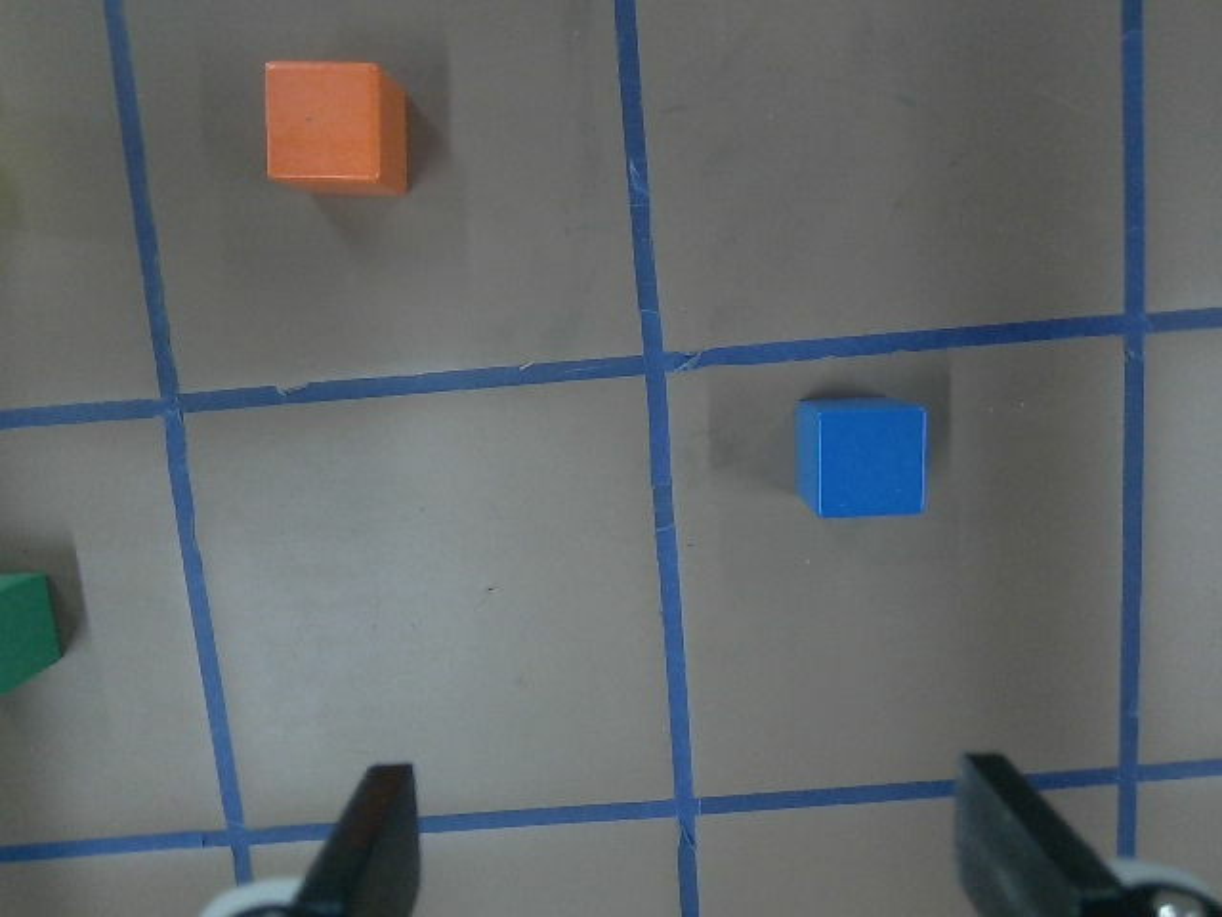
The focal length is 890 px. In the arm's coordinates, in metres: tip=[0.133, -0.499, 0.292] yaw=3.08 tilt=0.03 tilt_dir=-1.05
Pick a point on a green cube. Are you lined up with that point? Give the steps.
Green cube: pixel (27, 621)
Going straight down, the gripper lands at: (649, 520)
Error right in the picture ≈ -0.314 m
Error up in the picture ≈ -0.043 m
Picture right, in the arm's axes = (cos(yaw), sin(yaw)) = (cos(3.08), sin(3.08)) = (-0.998, 0.062)
Picture up, in the arm's axes = (-sin(yaw), cos(yaw)) = (-0.062, -0.998)
Move = error right × picture right + error up × picture up = -0.314 × (-0.998, 0.062) + (-0.043) × (-0.062, -0.998) = (0.316, 0.023) m
New position = tip + move = (0.133, -0.499) + (0.316, 0.023) = (0.449, -0.476) m
Length of the move = √(0.316² + 0.023²) = 0.317 m
Lined up (within 0.02 m)? 0.317 ≥ 0.02, so no
